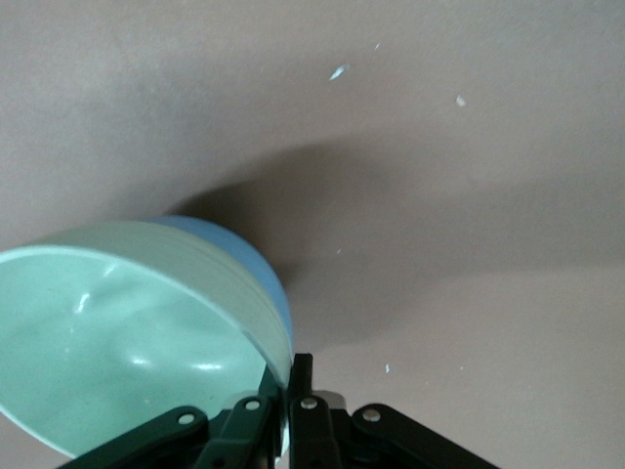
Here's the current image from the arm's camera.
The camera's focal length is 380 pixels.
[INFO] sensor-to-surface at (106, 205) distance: 0.237 m
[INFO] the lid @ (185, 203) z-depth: No lid visible
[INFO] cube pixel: No cube visible
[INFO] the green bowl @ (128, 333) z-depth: 0.186 m
